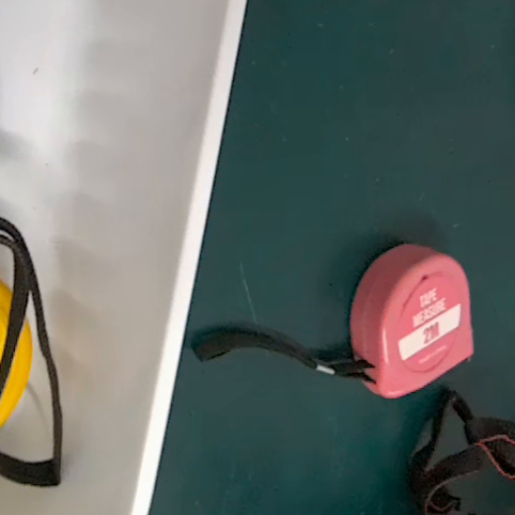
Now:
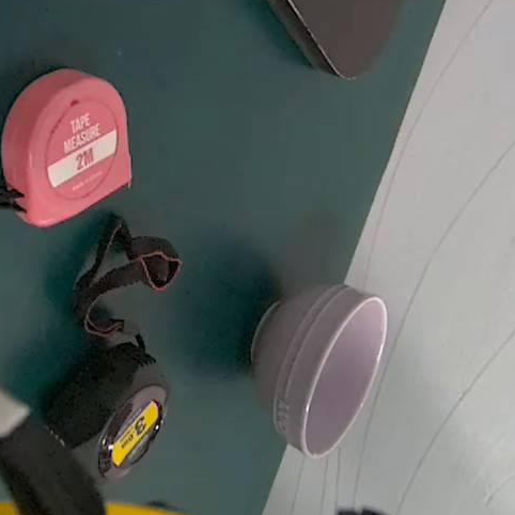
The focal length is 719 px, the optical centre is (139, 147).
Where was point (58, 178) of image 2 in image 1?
[407, 352]
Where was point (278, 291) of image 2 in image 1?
out of view
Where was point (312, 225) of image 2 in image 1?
out of view
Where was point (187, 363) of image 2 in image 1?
out of view
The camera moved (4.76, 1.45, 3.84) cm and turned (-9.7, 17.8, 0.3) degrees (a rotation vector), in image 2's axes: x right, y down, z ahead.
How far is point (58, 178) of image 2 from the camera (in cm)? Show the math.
Same point in image 1: (407, 352)
Lens distortion: small, but non-square pixels can throw off triangulation
Estimated depth: about 29.3 cm
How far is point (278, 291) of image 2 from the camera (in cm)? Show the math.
Same point in image 1: out of view, so can't triangulate
Estimated depth: about 51.7 cm
